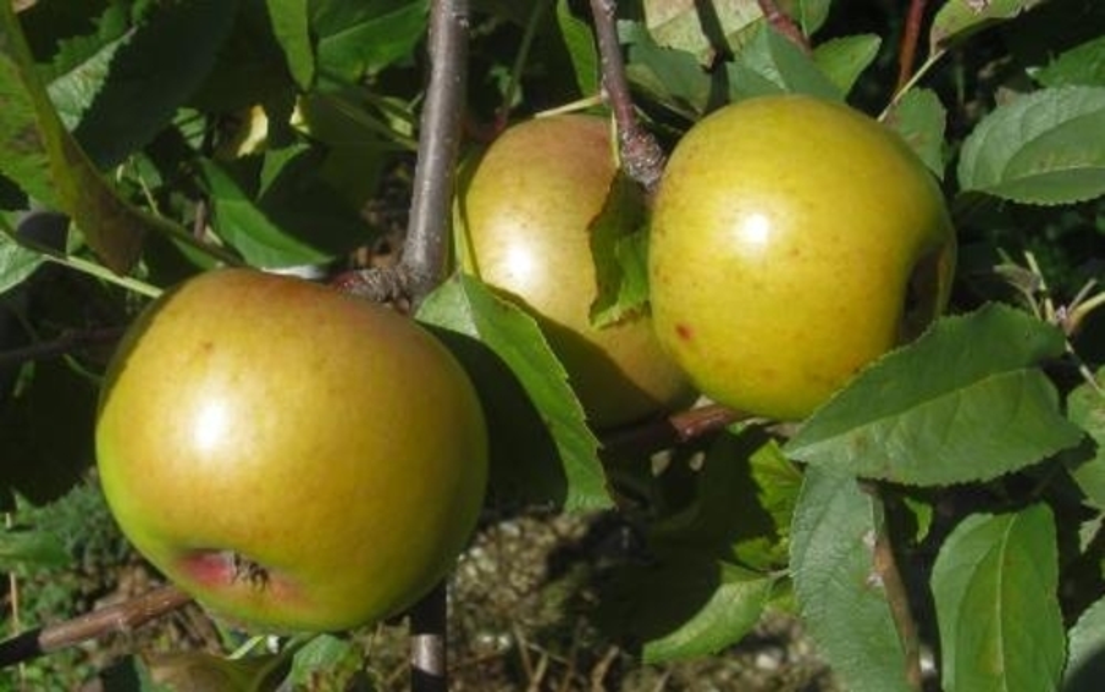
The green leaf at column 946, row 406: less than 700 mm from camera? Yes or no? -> Yes
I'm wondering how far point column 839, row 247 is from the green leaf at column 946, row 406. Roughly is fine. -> Roughly 43 mm
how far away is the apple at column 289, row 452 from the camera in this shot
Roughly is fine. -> Roughly 487 mm
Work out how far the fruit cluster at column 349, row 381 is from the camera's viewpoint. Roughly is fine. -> Roughly 490 mm
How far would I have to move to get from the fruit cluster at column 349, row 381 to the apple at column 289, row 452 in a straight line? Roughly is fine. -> Roughly 17 mm
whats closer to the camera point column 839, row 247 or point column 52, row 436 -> Point column 839, row 247
